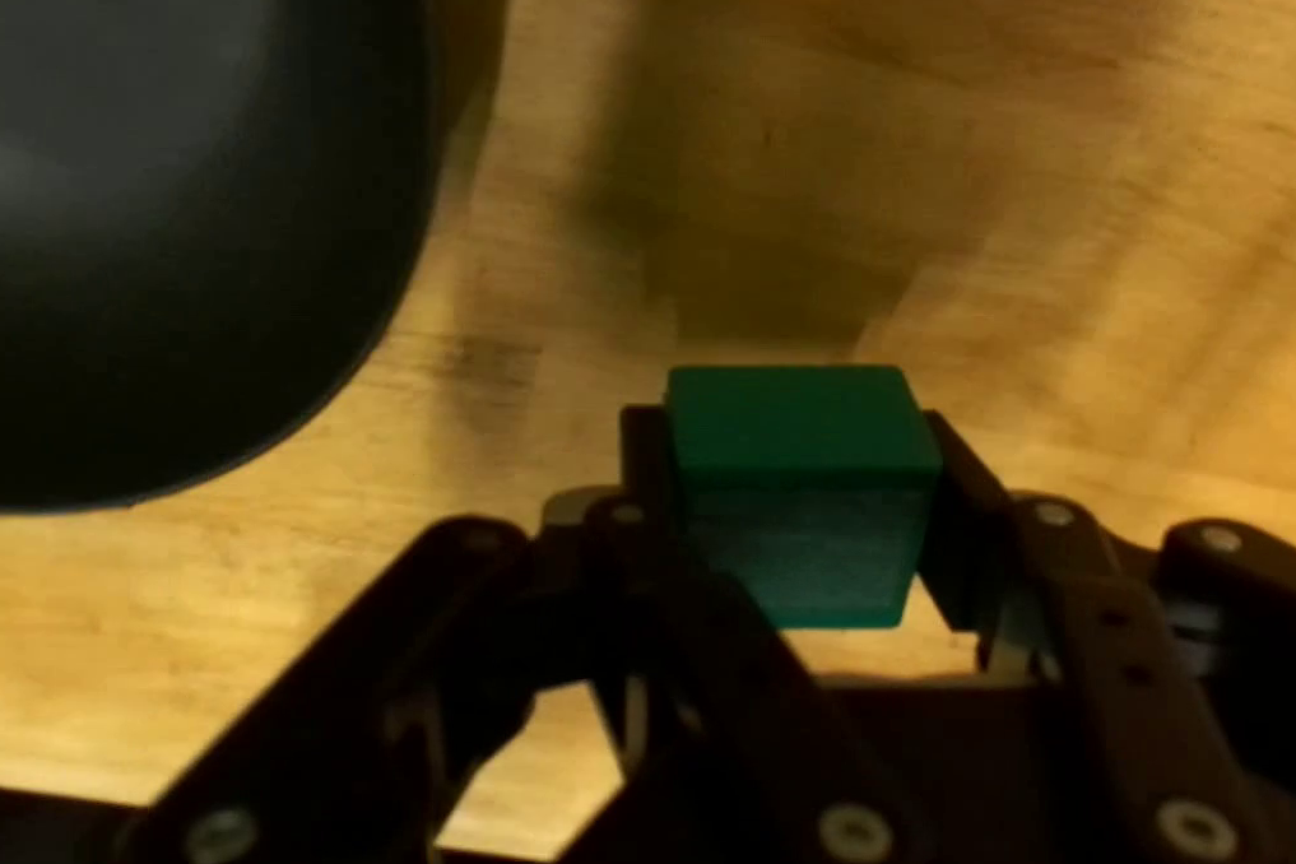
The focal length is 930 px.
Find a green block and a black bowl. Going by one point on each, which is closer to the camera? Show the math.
Green block: at (802, 512), depth ≈ 14.5 cm
Black bowl: at (94, 309), depth ≈ 19.1 cm
Depths: 14.5 < 19.1
Closer: green block
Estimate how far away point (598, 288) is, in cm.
21.0
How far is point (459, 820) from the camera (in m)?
0.32
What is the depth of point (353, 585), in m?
0.26
